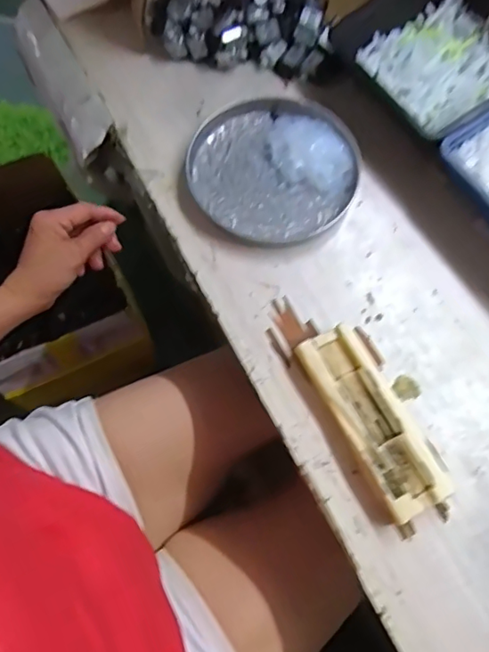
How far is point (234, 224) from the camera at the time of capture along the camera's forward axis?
0.464 meters

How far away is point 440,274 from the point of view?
0.450 metres

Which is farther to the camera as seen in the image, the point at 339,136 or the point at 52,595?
the point at 339,136

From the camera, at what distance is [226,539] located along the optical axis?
508 mm

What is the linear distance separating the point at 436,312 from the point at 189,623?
32.3cm

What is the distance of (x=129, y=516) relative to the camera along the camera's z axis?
46.1 cm

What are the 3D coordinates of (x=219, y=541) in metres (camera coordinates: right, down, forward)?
(-0.025, 0.200, 0.509)

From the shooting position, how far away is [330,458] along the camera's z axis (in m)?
0.398

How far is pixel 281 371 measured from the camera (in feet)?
1.376

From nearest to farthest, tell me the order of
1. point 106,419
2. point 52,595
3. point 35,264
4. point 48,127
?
point 52,595, point 35,264, point 106,419, point 48,127

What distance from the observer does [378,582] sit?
1.227ft

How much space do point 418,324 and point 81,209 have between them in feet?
0.977

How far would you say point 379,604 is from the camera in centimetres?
36.9

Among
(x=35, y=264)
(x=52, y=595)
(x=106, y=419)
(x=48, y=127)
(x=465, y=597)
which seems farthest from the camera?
(x=48, y=127)

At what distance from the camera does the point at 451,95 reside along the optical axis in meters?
0.481

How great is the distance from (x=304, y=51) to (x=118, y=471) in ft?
1.417

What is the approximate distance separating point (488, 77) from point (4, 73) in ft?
3.772

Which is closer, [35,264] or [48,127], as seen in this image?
[35,264]

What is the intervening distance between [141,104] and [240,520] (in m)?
0.411

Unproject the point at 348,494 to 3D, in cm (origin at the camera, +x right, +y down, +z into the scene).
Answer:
(7.3, 12.0, 39.2)

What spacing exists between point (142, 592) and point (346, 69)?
19.40 inches

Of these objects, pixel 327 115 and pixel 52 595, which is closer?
pixel 52 595

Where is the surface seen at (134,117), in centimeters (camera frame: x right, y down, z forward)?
(-10.6, -20.0, 49.9)
